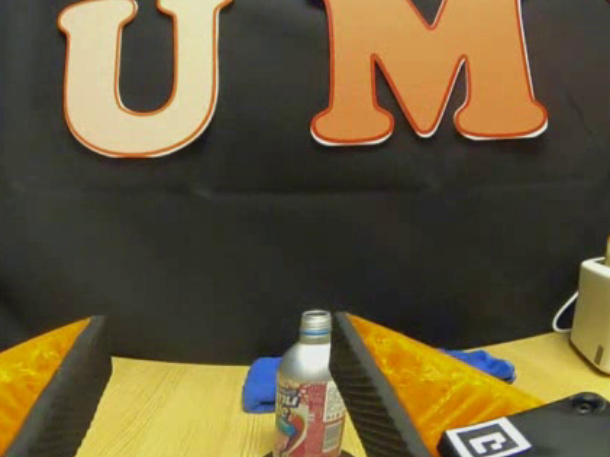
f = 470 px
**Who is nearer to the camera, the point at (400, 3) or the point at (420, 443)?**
That would be the point at (420, 443).

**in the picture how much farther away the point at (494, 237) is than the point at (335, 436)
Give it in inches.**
It's 12.5 inches farther away.

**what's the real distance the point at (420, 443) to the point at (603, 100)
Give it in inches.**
Roughly 32.9 inches in a straight line.

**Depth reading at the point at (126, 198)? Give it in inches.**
25.9 inches.

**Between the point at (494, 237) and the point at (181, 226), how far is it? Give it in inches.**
Roughly 18.9 inches.

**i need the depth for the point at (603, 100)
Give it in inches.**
26.9 inches.

